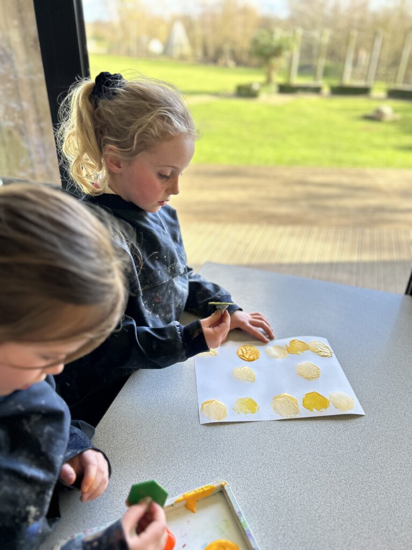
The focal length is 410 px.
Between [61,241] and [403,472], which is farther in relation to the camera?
[403,472]

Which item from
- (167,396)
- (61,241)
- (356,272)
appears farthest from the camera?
(356,272)

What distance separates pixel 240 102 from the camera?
6238 mm

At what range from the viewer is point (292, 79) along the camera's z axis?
6.07m

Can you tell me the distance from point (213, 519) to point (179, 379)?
261 mm

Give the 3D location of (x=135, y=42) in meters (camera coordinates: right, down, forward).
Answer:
(-0.76, -2.50, 4.38)

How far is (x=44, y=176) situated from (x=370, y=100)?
6056mm

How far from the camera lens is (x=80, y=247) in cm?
39

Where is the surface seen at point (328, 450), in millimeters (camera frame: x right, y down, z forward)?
(186, 266, 614)

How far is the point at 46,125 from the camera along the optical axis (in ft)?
3.99

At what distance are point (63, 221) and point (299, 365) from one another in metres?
0.56

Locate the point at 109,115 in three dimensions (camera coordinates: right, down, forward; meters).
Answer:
(-0.18, -0.30, 0.77)

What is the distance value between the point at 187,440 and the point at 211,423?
0.05 meters

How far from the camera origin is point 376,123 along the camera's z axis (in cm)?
572

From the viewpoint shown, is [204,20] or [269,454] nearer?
[269,454]

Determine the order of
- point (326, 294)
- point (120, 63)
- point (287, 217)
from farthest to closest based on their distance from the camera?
point (120, 63) > point (287, 217) > point (326, 294)

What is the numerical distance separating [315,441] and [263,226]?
8.18 ft

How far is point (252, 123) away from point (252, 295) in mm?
5493

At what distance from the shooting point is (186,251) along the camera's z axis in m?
2.52

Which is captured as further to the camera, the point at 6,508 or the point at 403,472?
the point at 403,472

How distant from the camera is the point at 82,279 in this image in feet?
1.27

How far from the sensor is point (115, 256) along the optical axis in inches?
17.7

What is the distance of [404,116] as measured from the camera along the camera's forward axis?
5.63m
